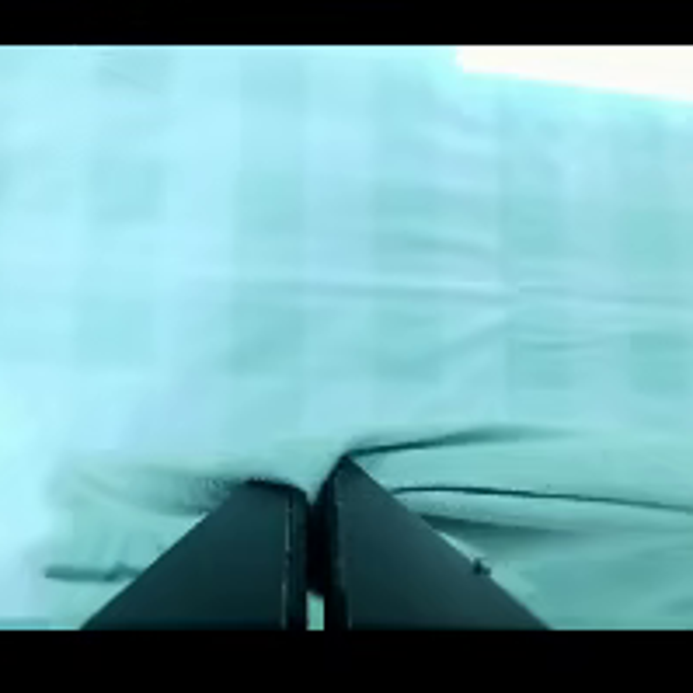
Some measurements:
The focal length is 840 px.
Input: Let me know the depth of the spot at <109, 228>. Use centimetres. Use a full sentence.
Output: From the viewpoint of this photo, the spot at <109, 228> is 41.4 centimetres away.
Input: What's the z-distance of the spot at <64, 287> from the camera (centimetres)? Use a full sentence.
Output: Relative to the camera, the spot at <64, 287> sits at a depth of 40.3 centimetres.
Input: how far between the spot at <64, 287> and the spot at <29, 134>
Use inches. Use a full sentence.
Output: A straight line from the spot at <64, 287> to the spot at <29, 134> would be 3.2 inches long.
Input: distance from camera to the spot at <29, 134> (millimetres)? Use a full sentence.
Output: Measured from the camera, the spot at <29, 134> is 412 millimetres away.
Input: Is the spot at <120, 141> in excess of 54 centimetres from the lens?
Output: nope
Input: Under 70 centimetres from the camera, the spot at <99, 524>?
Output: yep
